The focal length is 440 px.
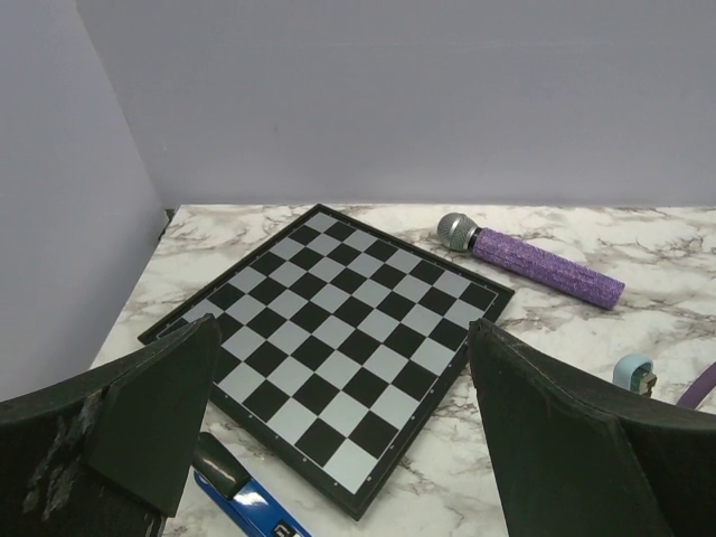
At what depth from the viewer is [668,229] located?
2.101ft

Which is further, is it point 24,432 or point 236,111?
point 236,111

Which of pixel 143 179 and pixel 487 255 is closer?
pixel 487 255

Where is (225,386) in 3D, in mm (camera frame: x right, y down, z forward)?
(-139, 116, 449)

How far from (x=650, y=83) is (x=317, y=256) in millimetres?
489

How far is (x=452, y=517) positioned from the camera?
37.5 centimetres

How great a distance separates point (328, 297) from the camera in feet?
1.755

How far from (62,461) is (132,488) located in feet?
0.087

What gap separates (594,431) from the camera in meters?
0.069

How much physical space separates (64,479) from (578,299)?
0.574 m

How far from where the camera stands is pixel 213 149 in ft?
2.156

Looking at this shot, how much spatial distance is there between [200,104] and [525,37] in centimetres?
43.5

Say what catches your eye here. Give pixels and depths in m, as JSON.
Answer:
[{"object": "chessboard", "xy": [337, 337], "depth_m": 0.490}, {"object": "stapler", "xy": [241, 497], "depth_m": 0.350}]

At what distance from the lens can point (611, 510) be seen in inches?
2.63

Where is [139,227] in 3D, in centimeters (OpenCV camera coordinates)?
(-33.6, -7.0, 65.9)

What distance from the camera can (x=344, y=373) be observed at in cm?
45.6

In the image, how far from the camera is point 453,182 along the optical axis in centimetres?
67.8

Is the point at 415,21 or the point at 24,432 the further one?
the point at 415,21
